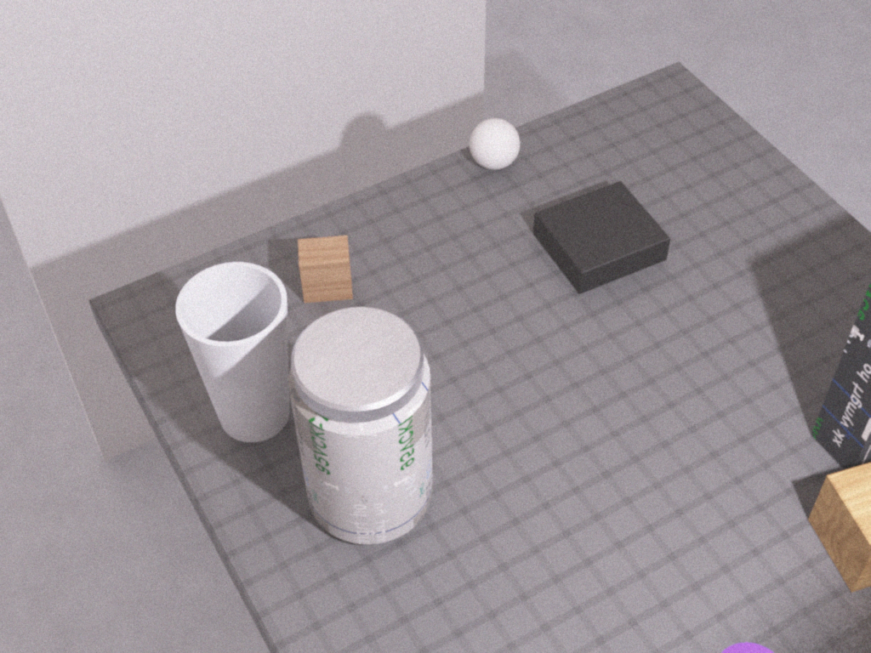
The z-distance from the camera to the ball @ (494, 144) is 957 mm.
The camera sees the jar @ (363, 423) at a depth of 673 mm.
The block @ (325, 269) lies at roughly 874 mm from the camera.
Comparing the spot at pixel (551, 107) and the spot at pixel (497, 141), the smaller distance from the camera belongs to the spot at pixel (497, 141).
